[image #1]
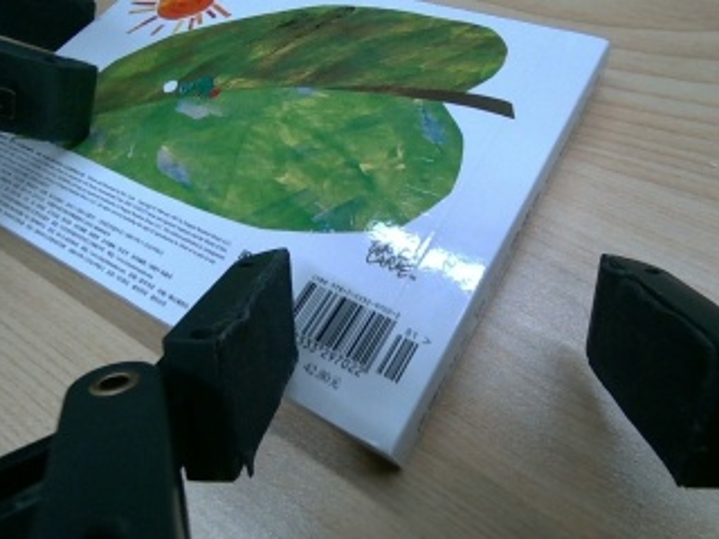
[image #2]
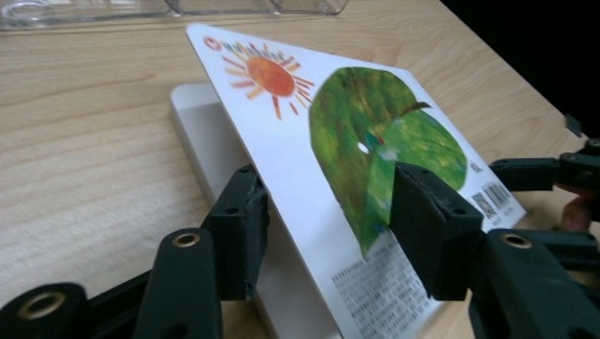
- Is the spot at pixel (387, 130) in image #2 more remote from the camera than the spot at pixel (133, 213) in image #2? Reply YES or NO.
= YES.
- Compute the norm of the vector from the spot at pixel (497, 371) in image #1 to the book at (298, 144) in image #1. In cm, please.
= 7.8
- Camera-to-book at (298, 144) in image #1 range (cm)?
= 13.3
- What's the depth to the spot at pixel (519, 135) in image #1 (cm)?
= 11.6
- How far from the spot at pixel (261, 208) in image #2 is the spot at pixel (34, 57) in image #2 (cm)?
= 12.3
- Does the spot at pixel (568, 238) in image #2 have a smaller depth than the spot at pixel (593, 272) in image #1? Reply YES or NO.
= NO.
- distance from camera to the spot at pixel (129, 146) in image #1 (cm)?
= 15.3
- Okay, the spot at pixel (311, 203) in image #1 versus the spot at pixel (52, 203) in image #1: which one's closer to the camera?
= spot at pixel (311, 203) in image #1
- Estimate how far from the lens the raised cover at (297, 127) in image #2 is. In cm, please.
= 11.1
